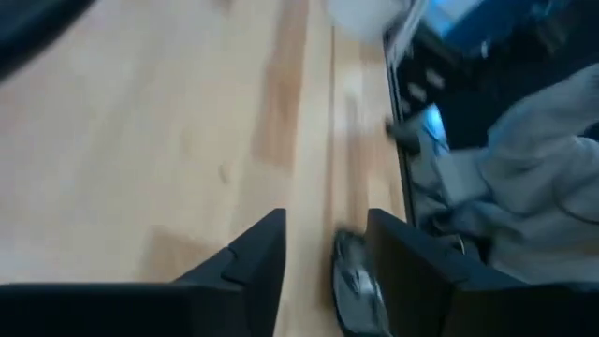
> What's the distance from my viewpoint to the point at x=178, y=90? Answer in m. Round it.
0.22
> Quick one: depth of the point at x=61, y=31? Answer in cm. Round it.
19
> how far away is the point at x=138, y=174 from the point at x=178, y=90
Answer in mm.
75
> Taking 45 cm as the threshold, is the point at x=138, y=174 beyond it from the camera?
no
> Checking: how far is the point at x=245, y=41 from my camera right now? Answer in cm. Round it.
29
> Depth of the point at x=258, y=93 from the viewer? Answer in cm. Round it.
27
